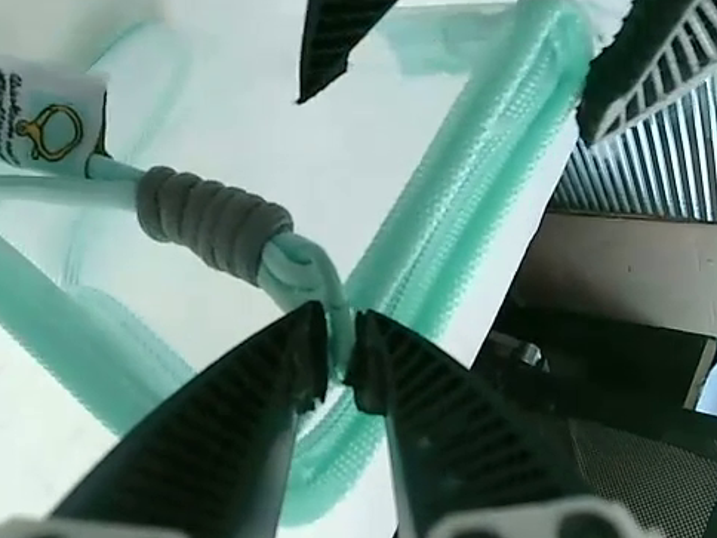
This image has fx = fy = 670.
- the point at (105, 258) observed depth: 30.9 cm
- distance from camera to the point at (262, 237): 15.0 cm
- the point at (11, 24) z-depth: 25.0 cm
